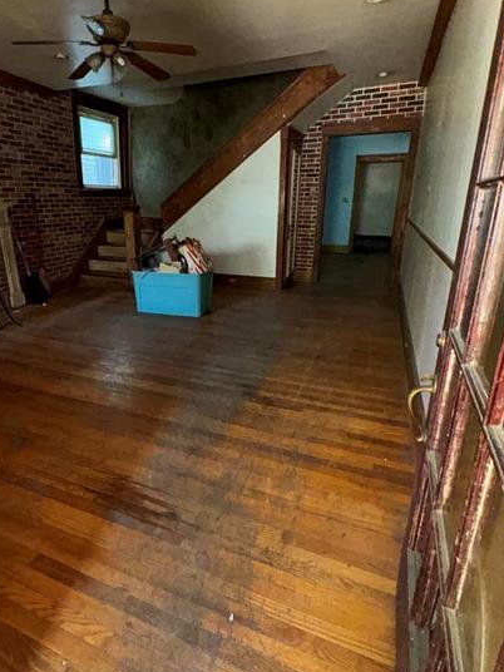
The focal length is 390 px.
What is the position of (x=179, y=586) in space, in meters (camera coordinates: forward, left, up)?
(1.34, 0.25, -0.84)

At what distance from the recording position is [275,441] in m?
2.10

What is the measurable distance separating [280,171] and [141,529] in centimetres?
407

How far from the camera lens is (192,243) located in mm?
3732

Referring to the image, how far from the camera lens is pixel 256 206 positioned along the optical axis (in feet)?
15.5

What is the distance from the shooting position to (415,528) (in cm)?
123

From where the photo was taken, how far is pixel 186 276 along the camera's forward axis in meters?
3.75

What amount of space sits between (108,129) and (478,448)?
684cm

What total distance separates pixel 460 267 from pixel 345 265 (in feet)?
20.2

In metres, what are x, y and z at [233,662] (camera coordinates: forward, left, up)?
(1.15, 0.06, -0.92)

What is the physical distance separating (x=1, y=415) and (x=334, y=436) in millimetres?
1917

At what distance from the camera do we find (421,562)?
1.11m

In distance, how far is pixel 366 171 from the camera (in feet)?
28.0

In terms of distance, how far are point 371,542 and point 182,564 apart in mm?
712

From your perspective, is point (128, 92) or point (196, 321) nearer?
point (196, 321)

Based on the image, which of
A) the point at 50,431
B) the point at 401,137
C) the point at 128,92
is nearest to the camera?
the point at 50,431

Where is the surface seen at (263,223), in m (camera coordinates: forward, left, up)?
(4.78, -0.12, 1.40)

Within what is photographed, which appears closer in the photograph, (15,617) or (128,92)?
(15,617)

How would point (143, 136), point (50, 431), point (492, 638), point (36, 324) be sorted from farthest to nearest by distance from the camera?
point (143, 136)
point (36, 324)
point (50, 431)
point (492, 638)

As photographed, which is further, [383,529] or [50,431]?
[50,431]

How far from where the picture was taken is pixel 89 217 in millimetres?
5481

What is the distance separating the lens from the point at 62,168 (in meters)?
4.88

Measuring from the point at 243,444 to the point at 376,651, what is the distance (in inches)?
39.4
